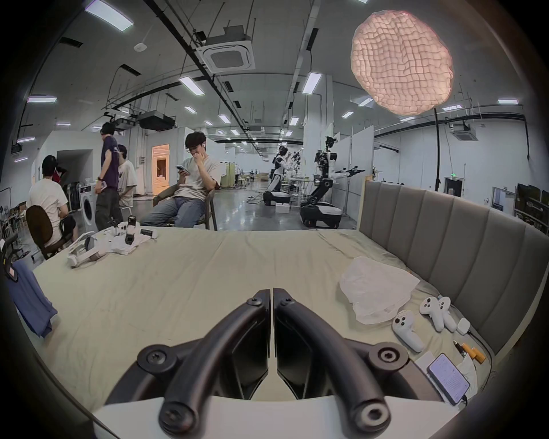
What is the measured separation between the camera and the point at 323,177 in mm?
2591

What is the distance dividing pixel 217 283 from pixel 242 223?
2.399 meters

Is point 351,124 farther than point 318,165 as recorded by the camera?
Yes

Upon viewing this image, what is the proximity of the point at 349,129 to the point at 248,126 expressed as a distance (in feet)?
15.810

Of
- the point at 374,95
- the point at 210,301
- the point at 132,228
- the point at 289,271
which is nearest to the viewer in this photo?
the point at 210,301

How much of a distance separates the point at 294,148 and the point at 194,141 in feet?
20.934

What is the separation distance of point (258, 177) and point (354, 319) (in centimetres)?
704.5

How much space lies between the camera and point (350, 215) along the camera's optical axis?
313.8 cm

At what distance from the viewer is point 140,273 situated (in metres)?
0.461

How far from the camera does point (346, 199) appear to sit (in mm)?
3340

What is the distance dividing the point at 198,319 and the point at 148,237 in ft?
2.320

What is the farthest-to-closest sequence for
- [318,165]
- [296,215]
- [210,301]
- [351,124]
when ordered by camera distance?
[351,124] > [296,215] > [318,165] > [210,301]

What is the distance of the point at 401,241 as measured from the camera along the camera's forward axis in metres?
0.617

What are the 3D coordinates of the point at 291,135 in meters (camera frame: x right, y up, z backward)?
(0.763, 3.920, -6.886)

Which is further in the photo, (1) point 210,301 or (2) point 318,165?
(2) point 318,165

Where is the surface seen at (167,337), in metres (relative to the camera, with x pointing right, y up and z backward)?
(-0.253, -0.277, -0.260)

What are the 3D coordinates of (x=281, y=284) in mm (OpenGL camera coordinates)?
(21, -215, -512)

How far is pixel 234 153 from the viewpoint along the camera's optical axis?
7015mm

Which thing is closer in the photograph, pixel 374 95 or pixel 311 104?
pixel 374 95

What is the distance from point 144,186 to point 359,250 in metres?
8.326

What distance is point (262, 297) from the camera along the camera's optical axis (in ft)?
0.286

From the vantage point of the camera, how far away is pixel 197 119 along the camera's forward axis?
6.106 metres

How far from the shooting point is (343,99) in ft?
17.061
